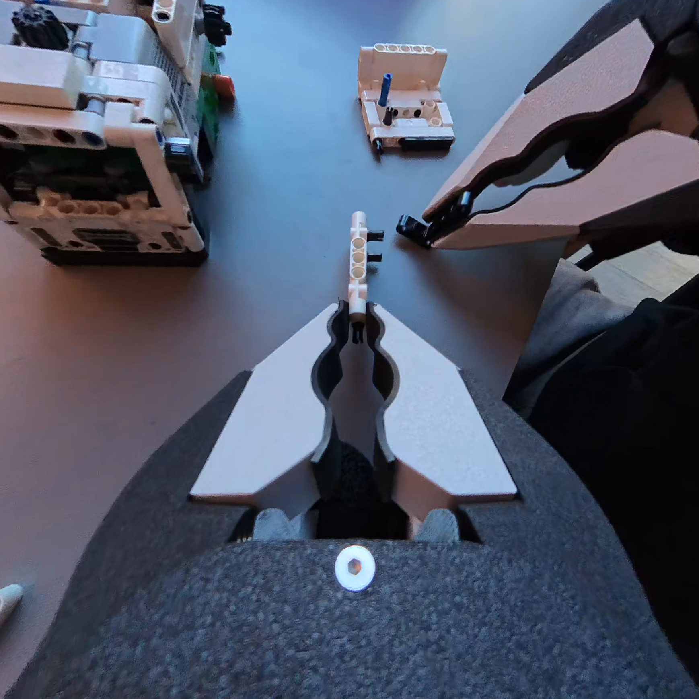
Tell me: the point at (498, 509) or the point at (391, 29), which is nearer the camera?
the point at (498, 509)
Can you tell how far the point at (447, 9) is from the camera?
24.9 centimeters
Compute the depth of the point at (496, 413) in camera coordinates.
8.1 centimeters
